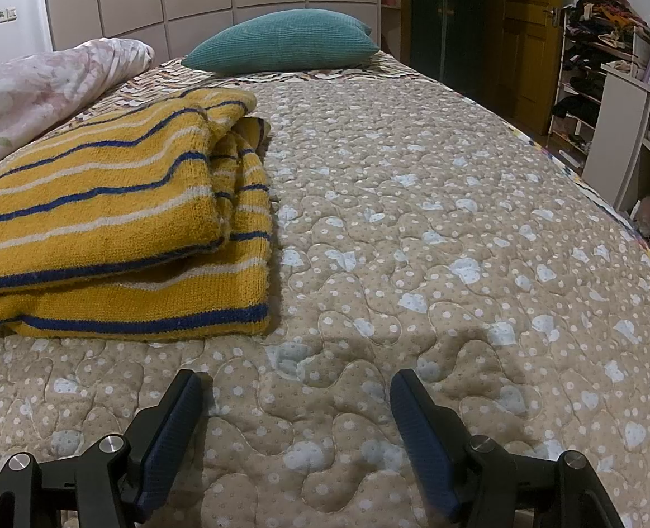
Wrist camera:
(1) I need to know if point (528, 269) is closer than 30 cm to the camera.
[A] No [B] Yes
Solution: B
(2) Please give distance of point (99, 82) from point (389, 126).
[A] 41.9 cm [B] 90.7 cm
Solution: B
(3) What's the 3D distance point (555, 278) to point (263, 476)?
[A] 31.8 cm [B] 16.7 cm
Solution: B
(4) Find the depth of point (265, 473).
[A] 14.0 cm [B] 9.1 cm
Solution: B
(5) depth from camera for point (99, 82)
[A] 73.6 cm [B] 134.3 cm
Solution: A
